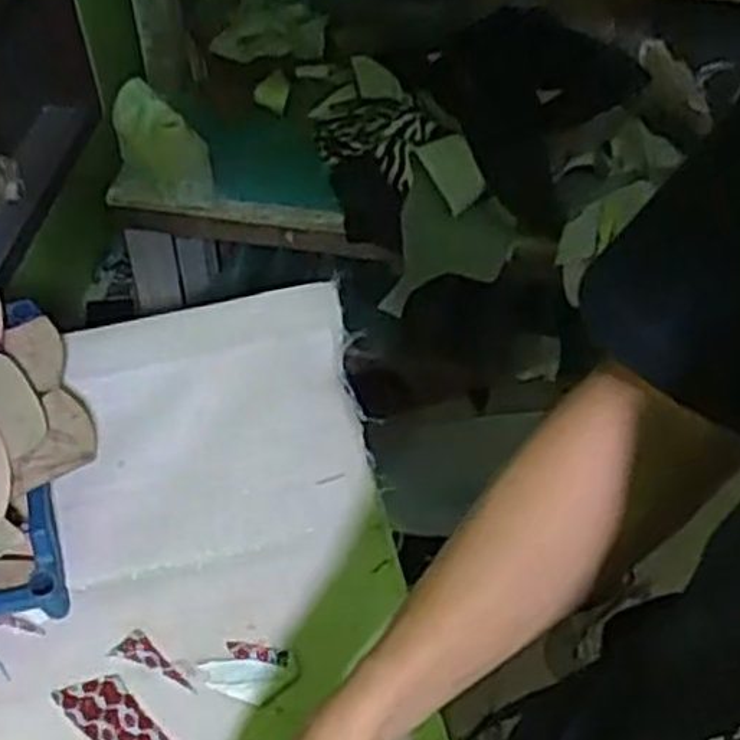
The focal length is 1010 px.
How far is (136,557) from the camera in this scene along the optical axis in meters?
0.745

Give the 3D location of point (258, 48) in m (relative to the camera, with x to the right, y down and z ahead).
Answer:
(-0.137, -0.383, 1.231)

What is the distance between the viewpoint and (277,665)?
0.696 meters

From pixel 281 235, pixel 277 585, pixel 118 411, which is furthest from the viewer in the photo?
pixel 281 235

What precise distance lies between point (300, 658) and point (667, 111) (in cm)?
83.8

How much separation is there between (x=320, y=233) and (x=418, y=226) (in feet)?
0.439

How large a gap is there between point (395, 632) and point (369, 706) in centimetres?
3.8

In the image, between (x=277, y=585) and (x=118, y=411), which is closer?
(x=277, y=585)

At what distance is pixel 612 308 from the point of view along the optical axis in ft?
1.261

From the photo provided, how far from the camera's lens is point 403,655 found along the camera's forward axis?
19.06 inches

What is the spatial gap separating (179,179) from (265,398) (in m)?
0.364

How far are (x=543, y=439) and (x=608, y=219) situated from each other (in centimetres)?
69.6

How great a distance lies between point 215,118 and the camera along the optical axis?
117.1 cm

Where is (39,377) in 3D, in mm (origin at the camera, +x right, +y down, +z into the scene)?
(-249, 6, 742)

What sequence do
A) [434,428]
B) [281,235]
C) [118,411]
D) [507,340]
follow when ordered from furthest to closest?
[434,428], [507,340], [281,235], [118,411]

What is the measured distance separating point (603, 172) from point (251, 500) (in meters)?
0.567

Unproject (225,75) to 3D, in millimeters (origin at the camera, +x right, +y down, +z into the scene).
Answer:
(-173, -344, 1203)

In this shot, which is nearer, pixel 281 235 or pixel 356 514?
pixel 356 514

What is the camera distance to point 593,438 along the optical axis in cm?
45.3

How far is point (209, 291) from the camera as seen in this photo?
1574 millimetres

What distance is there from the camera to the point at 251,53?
1.229 metres

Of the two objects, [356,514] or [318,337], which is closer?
[356,514]

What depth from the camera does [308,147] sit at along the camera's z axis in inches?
45.56
